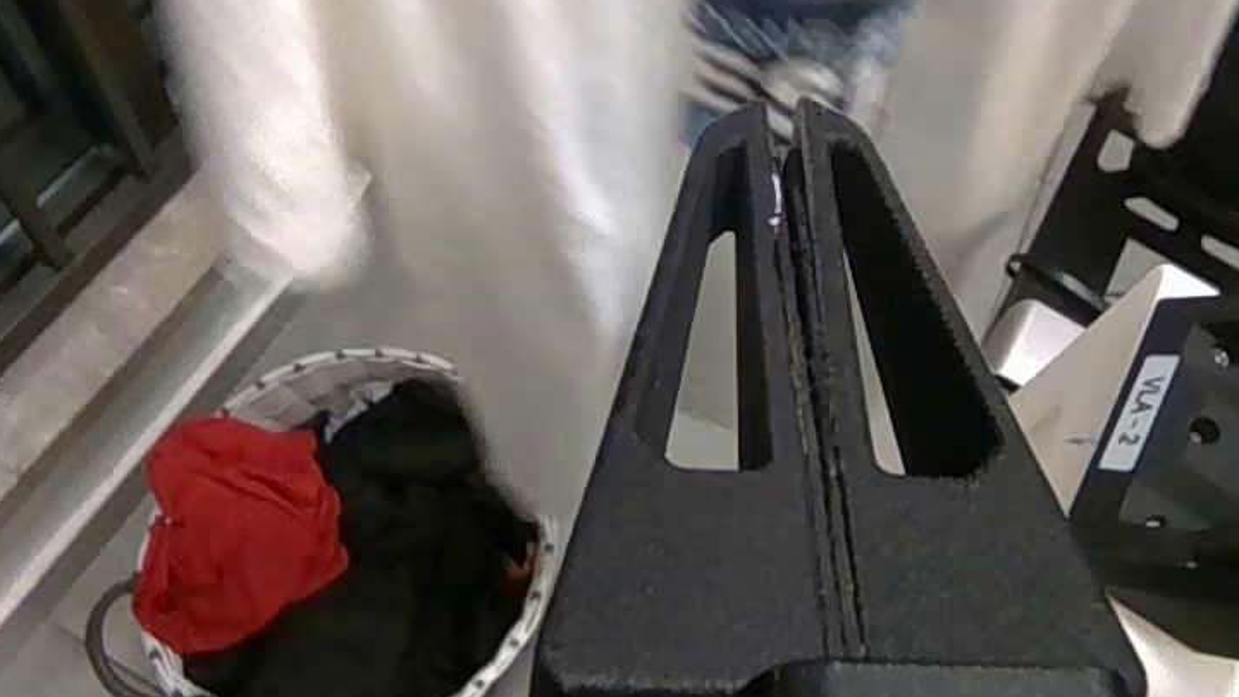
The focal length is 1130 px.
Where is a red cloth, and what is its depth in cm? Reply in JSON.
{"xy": [238, 534], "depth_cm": 95.5}
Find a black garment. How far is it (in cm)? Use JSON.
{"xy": [405, 567], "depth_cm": 100.4}
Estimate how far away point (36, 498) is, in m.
1.147
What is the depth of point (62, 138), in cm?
114.8
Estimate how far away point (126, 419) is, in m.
1.211
